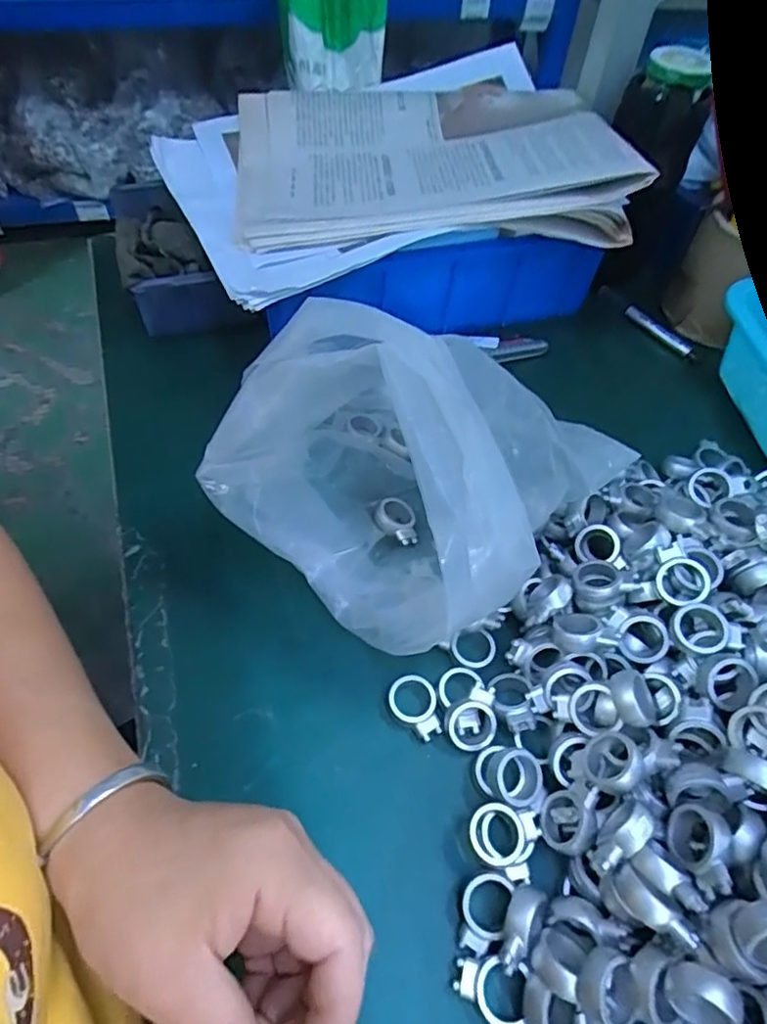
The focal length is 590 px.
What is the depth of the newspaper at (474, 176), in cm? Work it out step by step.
Edges: (238, 181), (657, 171)
Actual size ≈ 30.7 cm
Size in pixels = sqrt((657 - 238)^2 + (181 - 171)^2) = 419 px
Depth = focal length * actual size / size in pixels = 590 * 30.7 / 419 = 43.2 cm
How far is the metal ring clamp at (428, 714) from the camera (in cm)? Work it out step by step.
Edges: (421, 676), (421, 740)
Actual size ≈ 3.4 cm
Size in pixels = 740 - 676 = 64 px
Depth = focal length * actual size / size in pixels = 590 * 3.4 / 64 = 31.3 cm
